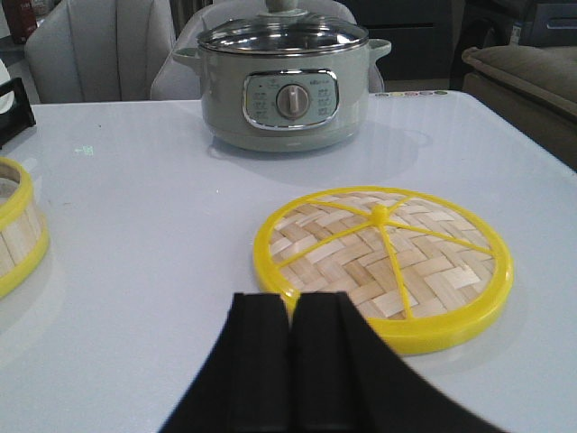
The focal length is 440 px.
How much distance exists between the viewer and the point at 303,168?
581mm

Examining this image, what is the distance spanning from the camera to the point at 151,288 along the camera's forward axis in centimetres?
38.0

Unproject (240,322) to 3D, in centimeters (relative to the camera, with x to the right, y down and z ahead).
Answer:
(-1.0, 2.7, 10.2)

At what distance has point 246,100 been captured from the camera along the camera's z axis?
1.811 feet

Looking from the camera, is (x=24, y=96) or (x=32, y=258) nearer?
(x=32, y=258)

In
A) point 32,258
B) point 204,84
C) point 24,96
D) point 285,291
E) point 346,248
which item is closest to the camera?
point 285,291

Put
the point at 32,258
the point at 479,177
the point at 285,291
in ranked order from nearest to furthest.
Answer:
the point at 285,291
the point at 32,258
the point at 479,177

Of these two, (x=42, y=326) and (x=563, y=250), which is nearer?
(x=42, y=326)

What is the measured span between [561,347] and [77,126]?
72.5cm

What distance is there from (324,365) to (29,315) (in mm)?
346

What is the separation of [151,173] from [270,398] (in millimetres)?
535

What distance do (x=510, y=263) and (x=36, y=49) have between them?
1.490m

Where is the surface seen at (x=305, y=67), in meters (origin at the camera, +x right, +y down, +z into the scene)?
(0.024, -0.168, 0.538)

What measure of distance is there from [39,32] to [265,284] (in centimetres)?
140.7

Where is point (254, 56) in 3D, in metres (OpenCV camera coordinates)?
(-0.037, -0.179, 0.532)

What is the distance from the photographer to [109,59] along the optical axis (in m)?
1.479

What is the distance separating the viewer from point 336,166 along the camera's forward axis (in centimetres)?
58.5

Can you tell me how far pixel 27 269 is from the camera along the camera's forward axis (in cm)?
39.3

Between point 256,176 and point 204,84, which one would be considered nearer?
point 256,176

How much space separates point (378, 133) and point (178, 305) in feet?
1.436

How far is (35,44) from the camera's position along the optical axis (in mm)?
1380

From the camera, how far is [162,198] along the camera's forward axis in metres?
0.520

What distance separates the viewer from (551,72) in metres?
1.265
